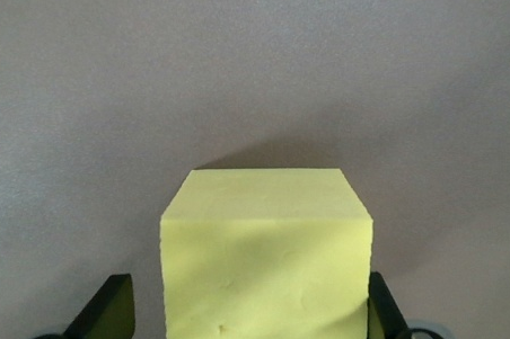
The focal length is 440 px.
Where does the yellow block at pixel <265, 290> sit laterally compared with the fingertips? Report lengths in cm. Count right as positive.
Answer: 0.8
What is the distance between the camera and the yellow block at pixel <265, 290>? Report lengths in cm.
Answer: 12.7
